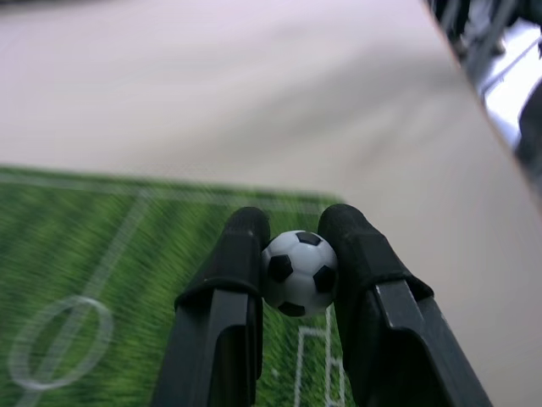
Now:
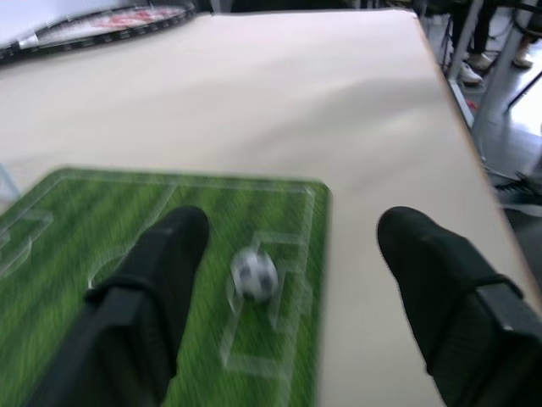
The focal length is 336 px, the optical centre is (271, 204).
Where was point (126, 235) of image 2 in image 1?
[78, 275]
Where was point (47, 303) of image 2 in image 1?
out of view
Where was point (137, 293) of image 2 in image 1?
on the gripper
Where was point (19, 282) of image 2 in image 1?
out of view
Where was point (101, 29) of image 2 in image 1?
out of view
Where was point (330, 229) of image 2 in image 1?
hidden
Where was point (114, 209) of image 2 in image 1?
[62, 232]
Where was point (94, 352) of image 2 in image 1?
on the gripper
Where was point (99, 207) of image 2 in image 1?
[40, 228]
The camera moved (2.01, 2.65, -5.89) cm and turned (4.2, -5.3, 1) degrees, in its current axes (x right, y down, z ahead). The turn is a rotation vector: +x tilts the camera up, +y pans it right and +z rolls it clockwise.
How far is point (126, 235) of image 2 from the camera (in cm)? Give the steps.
In image 1: (78, 275)
Lens distortion: small
Without the rotation = (78, 275) rotated by (-4.2, 5.3, -1) degrees = (116, 300)
Parallax in y = 300 - 235 = 65 px
Pixels from centre = 300 - 204 = 96 px
Depth = (focal length × move down - pixels from centre × move ahead) / parallax = (336 × 2.65 - 96 × (-5.89)) / 65 = (890.4 - (-565.44)) / 65 = 1455.84 / 65 = 22.4 cm
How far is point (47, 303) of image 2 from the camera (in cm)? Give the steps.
In image 1: out of view, so can't triangulate
Depth ≈ 18.2 cm
